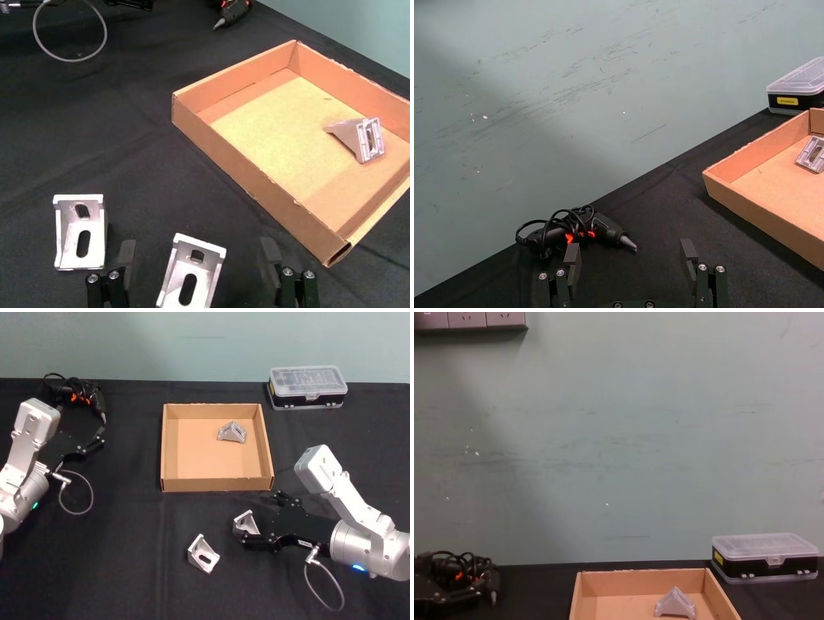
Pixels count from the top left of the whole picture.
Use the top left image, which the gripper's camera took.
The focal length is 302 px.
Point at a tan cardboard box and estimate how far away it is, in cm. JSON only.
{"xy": [252, 181], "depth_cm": 26.0}
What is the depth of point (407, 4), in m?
0.603
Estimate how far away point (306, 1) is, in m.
0.775
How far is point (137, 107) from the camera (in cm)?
34.5
